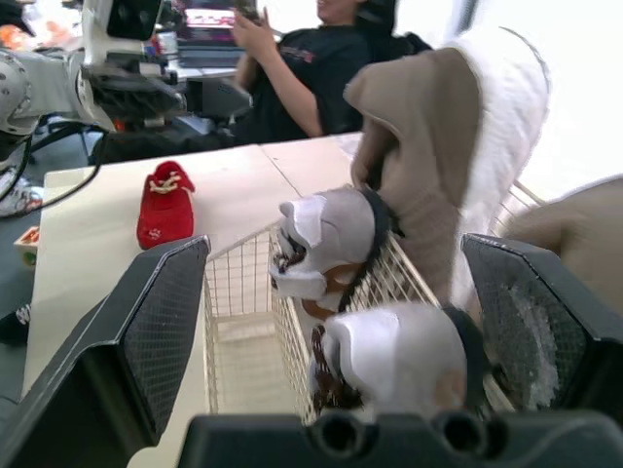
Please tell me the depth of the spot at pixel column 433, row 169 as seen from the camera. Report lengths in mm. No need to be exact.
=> 238 mm, roughly.
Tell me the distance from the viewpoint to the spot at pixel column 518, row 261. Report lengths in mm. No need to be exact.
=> About 78 mm from the camera.
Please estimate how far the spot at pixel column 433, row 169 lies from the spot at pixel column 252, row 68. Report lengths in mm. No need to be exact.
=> I get 935 mm.
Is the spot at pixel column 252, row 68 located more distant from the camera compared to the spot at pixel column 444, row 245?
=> Yes.
